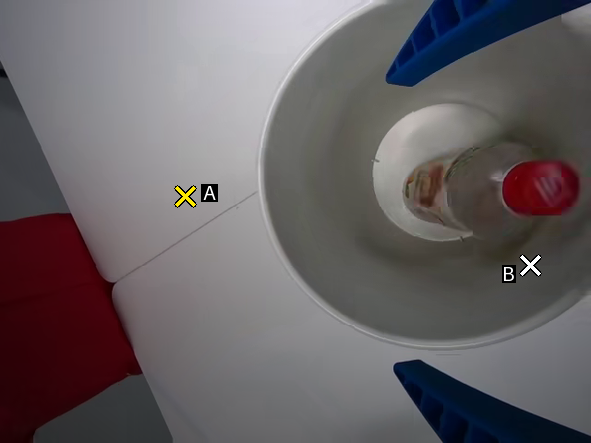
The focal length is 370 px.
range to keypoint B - 10 inches
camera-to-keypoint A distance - 22 inches
